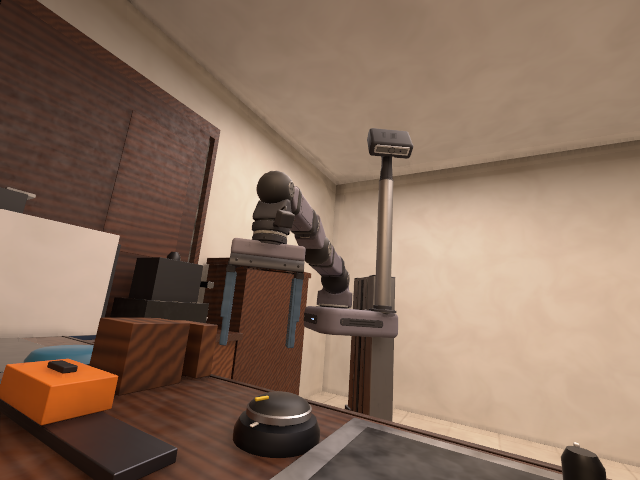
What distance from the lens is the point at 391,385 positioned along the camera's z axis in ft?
3.213

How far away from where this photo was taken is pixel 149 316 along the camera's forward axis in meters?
1.537

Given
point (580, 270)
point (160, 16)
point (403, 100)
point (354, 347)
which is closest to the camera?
point (354, 347)

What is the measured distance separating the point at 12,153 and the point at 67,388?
1587 millimetres

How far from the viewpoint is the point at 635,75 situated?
2.216 meters

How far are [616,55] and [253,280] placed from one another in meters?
3.057

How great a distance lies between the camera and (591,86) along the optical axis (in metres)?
2.349

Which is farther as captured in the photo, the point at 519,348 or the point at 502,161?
the point at 502,161

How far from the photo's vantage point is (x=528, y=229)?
3.240 meters

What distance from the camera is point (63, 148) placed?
155.6 centimetres

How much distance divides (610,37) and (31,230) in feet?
11.227

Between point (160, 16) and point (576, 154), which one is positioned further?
point (576, 154)

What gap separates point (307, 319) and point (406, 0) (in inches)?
79.28

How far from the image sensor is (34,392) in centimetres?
42.1

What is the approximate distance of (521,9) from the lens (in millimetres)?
1811

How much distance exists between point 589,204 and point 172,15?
13.513 ft

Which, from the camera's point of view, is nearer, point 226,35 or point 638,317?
point 226,35

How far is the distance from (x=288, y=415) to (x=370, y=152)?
857 mm

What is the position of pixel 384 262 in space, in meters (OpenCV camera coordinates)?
(0.214, 0.075, 0.973)

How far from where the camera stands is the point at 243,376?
81.74 inches

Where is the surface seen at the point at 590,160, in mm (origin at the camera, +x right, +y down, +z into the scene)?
(2877, -845, 3111)

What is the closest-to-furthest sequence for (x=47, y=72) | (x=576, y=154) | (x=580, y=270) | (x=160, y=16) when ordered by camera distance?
(x=47, y=72)
(x=160, y=16)
(x=580, y=270)
(x=576, y=154)

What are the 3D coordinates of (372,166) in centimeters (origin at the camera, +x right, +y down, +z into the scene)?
(70.7, -98.9, 393.8)
